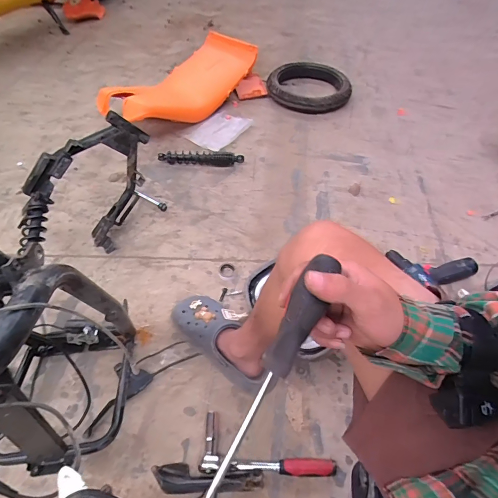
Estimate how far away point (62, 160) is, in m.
0.812
